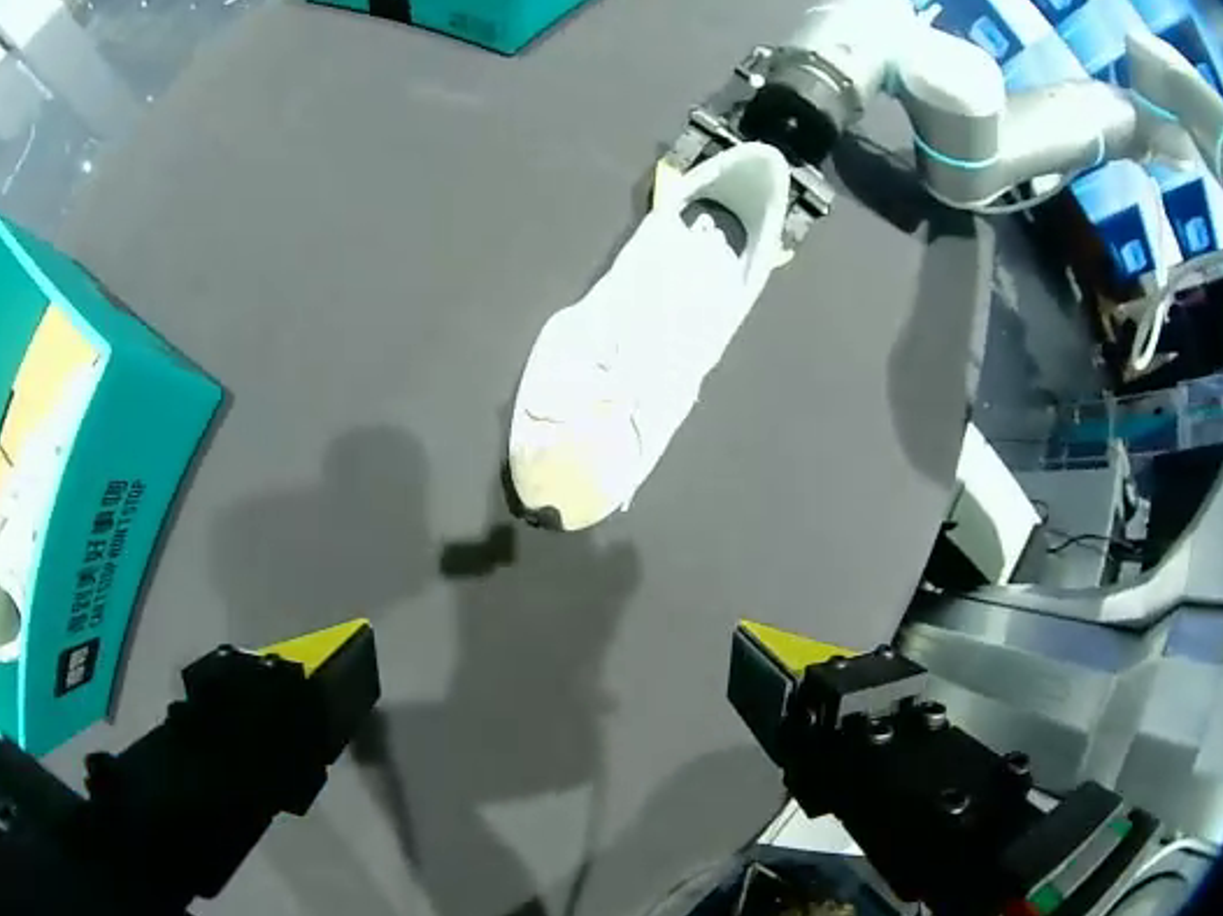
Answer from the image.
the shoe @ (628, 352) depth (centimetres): 27.9
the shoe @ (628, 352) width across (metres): 0.091
